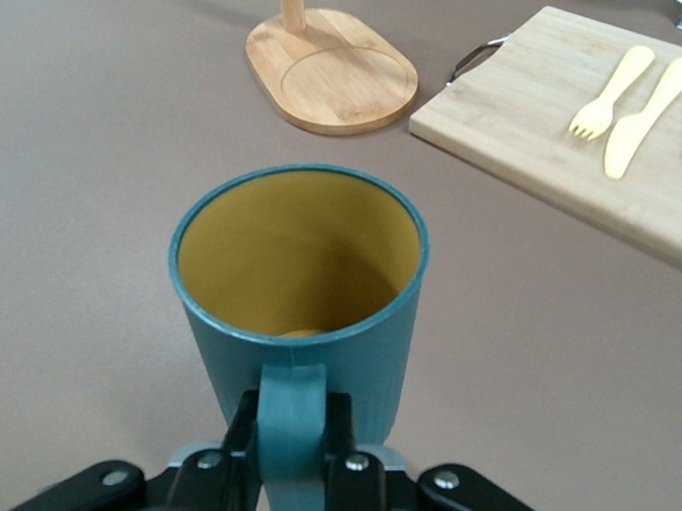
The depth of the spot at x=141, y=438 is 30.1 centimetres.
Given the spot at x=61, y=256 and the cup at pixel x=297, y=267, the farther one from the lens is the spot at x=61, y=256.
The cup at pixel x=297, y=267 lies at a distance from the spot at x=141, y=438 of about 16.5 centimetres.
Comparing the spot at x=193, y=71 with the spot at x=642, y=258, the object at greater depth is the spot at x=193, y=71.
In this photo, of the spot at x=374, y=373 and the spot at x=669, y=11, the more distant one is the spot at x=669, y=11.
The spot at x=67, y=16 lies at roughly 62.5 centimetres from the camera.
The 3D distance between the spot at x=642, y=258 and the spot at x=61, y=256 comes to 41.6 centimetres.
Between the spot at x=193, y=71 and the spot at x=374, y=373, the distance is 46.7 centimetres.
